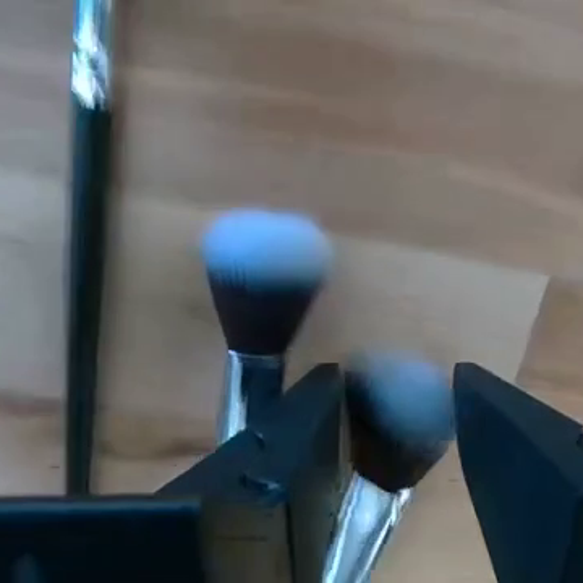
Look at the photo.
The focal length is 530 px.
### Gripper vs the dark stick at (85, 243) in the camera picture: move up or move down to point straight at it? Return JSON.
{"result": "up"}

### How far do the fingertips need to slide left or right to match up with the pale-tipped brush at (392, 425)? (in mm) Return JSON. Use signs: + is right.
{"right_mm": -3}

### Is the dark stick at (85, 243) located on the left relative to the gripper in this image? Return JSON.
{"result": true}

